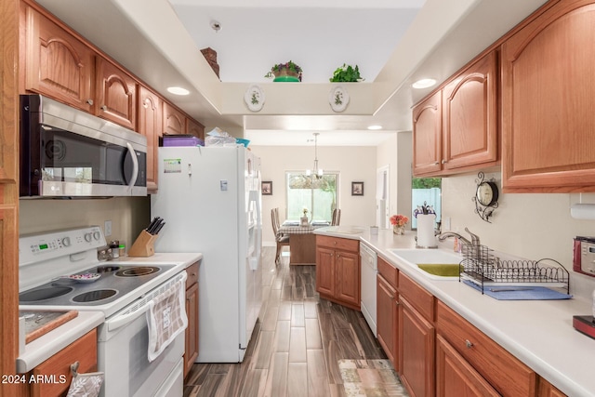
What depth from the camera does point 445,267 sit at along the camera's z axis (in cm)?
213

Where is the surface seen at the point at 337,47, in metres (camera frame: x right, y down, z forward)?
(0.46, -1.77, 3.45)

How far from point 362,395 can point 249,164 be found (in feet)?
6.47

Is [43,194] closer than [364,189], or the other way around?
[43,194]

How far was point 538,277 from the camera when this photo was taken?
58.4 inches

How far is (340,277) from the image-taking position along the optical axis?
11.5 feet

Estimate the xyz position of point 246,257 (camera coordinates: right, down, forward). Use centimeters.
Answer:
(-43, 50, 250)

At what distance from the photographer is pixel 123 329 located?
1329mm

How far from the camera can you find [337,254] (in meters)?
3.55

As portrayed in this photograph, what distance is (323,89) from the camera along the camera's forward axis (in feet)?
9.91

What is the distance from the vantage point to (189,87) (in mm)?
2318

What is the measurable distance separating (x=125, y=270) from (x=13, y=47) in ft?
4.81

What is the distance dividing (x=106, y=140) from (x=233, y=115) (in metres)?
1.65

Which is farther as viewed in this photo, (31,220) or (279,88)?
(279,88)

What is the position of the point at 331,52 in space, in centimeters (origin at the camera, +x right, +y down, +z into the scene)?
(40, -173, 348)

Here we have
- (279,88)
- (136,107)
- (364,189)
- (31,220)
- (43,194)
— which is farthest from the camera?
(364,189)

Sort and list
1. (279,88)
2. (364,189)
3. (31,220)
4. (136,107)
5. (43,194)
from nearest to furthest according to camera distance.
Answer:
(43,194) → (31,220) → (136,107) → (279,88) → (364,189)

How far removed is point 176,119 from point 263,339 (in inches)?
88.9

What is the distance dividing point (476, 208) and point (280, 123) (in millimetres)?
2161

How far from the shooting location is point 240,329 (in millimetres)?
2449

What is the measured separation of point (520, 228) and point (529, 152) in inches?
28.3

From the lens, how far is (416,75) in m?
2.04
